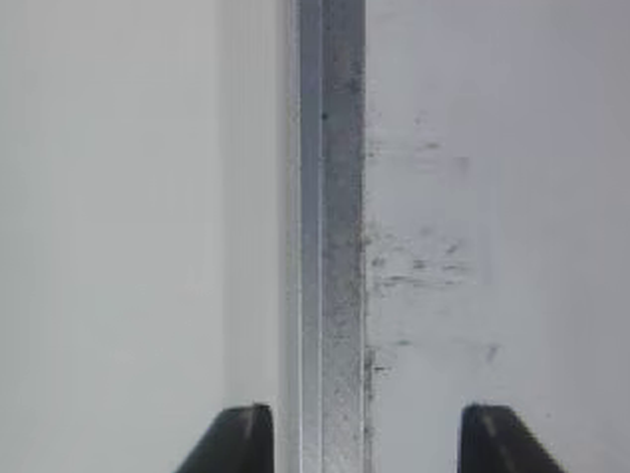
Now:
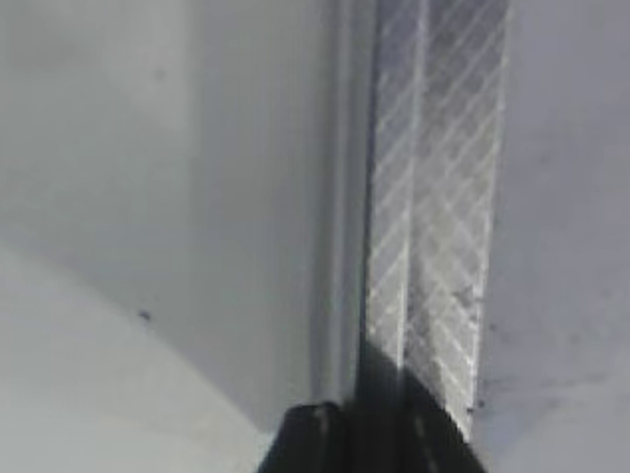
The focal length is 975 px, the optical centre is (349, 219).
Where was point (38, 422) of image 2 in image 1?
[120, 180]
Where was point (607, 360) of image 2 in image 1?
[466, 163]
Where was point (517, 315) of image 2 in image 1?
[405, 126]
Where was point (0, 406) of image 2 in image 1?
[99, 166]
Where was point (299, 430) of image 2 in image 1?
on the gripper
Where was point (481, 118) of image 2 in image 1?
out of view
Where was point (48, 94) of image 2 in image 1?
out of view
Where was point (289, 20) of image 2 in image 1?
out of view
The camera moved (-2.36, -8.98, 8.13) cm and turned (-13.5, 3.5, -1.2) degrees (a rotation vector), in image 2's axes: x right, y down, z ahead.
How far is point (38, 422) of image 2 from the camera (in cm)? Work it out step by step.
Match in image 1: (120, 180)
Lens distortion: small
Corrected for the turn = (120, 180) rotated by (13.5, -3.5, 1.2) degrees = (49, -65)
Shift in y = -65 - 422 = -487 px
Pixels from centre = -65 - 219 = -284 px
Depth = (focal length * move down - pixels from centre * move ahead) / shift = (975 * (-8.98) - (-284) * 8.13) / (-487) = (-8755.5 - (-2308.92)) / (-487) = -6446.58 / (-487) = 13.2 cm
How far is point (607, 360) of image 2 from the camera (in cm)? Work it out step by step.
Match in image 1: (466, 163)
Lens distortion: small
Corrected for the turn = (466, 163) rotated by (13.5, -3.5, 1.2) degrees = (413, -72)
Shift in y = -72 - 360 = -432 px
Pixels from centre = -72 - 219 = -291 px
Depth = (focal length * move down - pixels from centre * move ahead) / shift = (975 * (-8.98) - (-291) * 8.13) / (-432) = (-8755.5 - (-2365.83)) / (-432) = -6389.67 / (-432) = 14.8 cm
